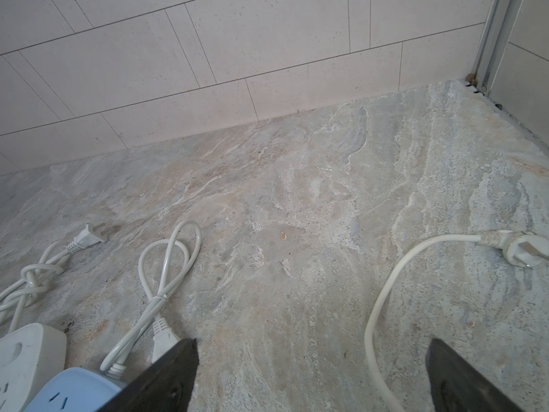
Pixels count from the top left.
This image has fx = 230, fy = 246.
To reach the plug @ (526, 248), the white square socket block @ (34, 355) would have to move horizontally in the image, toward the right.
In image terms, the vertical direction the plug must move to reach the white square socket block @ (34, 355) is down.
